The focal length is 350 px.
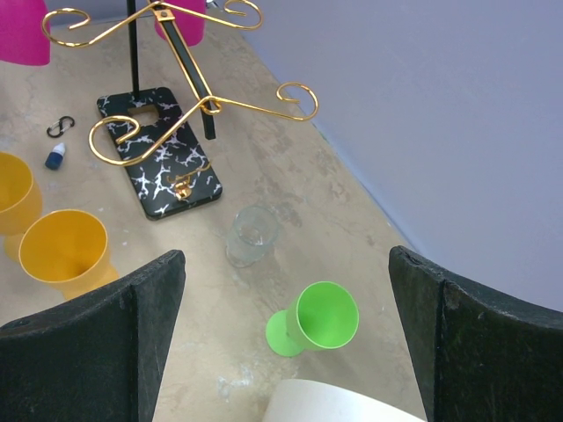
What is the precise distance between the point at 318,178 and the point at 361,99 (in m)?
0.18

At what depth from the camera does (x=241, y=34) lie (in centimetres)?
86.1

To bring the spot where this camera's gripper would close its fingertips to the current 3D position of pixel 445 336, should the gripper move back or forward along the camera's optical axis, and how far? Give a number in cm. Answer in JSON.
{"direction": "back", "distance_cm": 5.2}

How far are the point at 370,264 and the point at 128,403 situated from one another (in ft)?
2.04

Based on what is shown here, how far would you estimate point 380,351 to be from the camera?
606 millimetres

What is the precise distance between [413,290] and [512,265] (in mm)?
596

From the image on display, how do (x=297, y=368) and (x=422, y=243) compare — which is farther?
(x=422, y=243)

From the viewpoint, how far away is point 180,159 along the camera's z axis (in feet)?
2.06

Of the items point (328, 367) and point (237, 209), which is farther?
point (237, 209)

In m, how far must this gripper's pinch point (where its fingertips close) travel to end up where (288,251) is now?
0.49

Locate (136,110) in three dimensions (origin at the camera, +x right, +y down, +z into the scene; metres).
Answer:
(-0.284, -0.198, 0.646)

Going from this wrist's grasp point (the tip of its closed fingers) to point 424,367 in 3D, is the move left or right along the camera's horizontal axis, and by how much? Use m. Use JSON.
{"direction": "right", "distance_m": 0.046}

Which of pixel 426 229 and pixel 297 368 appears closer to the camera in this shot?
pixel 297 368

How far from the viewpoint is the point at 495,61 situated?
491mm

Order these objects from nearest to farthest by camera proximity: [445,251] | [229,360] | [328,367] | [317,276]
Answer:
[229,360] < [328,367] < [317,276] < [445,251]

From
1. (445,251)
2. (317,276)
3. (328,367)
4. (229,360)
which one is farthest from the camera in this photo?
(445,251)

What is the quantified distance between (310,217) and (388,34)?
0.35 m

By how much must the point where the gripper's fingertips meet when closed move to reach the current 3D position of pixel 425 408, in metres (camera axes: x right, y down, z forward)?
(0.047, 0.049, -0.035)

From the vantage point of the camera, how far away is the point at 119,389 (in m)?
0.09

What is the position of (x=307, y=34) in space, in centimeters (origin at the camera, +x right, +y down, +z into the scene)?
(4.2, -38.1, 72.2)

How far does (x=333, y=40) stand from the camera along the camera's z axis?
68.1 cm

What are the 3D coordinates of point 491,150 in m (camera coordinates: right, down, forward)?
(0.325, -0.103, 0.546)

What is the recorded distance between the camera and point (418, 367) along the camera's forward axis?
0.12 meters

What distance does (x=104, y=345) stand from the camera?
0.09 meters

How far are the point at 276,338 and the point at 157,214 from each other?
28.1 centimetres

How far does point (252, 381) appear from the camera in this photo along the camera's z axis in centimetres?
51.9

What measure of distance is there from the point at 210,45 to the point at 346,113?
36.6 centimetres
